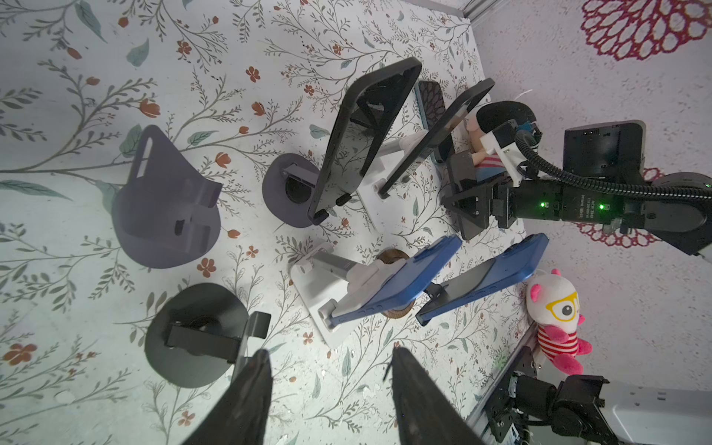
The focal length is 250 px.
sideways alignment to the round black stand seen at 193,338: Left by 4.6 inches.
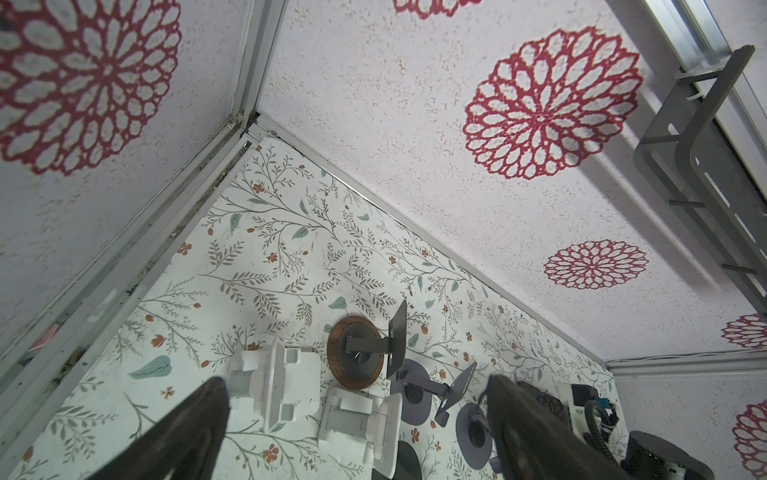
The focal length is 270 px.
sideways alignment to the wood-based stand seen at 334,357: Left by 1.3 inches.
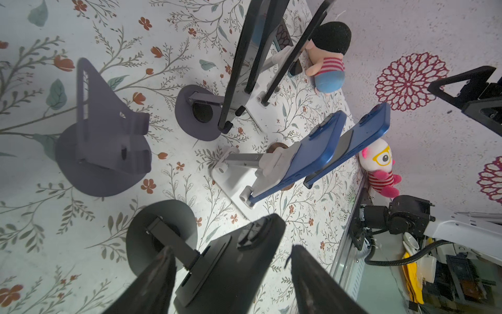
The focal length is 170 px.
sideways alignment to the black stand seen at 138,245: Left by 4.2 inches.
